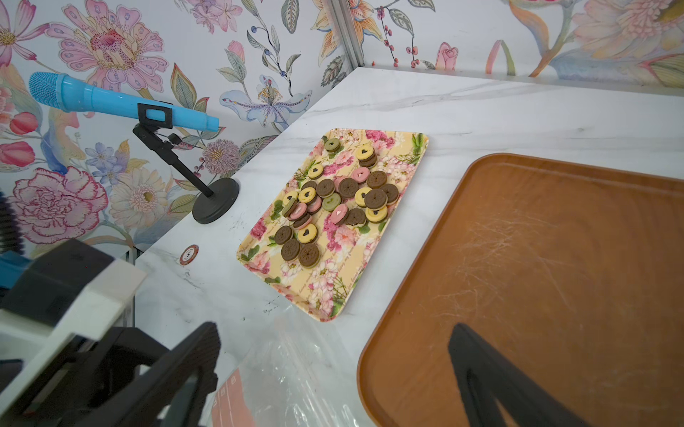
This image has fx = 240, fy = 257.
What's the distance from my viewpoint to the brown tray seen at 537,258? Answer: 22.7 centimeters
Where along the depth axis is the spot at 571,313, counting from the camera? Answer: 19.5 centimeters
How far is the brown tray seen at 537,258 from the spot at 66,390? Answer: 36.6 centimeters
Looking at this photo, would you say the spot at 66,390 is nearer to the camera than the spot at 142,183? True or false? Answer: true
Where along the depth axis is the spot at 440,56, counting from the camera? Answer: 50.4 centimeters
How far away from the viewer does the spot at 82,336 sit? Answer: 12.1 centimeters
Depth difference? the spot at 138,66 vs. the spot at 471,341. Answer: 36.9 centimeters
